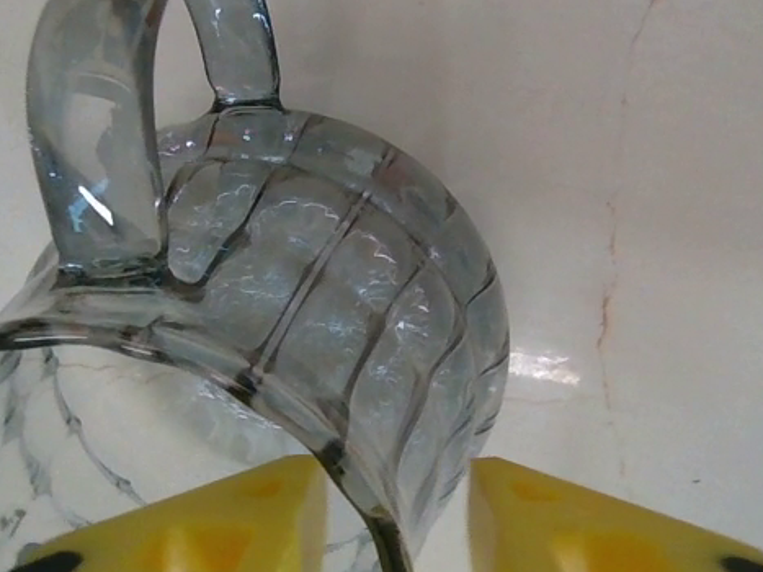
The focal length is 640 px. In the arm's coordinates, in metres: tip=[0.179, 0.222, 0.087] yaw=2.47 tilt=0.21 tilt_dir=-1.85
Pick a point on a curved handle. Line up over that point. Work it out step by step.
Curved handle: at (89, 87)
Spot straight below the gripper: (398, 487)
Gap right in the picture ~ -0.037 m
Gap up in the picture ~ 0.056 m
Picture right, in the arm's axes = (cos(yaw), sin(yaw)) = (cos(2.47), sin(2.47)) = (-0.783, 0.622)
Picture up, in the arm's axes = (-sin(yaw), cos(yaw)) = (-0.622, -0.783)
Move = gap right * picture right + gap up * picture up = -0.037 * (-0.783, 0.622) + 0.056 * (-0.622, -0.783) = (-0.006, -0.067) m
Goal = tip + move = (0.179, 0.222) + (-0.006, -0.067) = (0.173, 0.155) m
Length of the move = sqrt((-0.006)**2 + (-0.067)**2) = 0.067 m
Lined up before the move (within 0.02 m)? 0.067 >= 0.02, so no
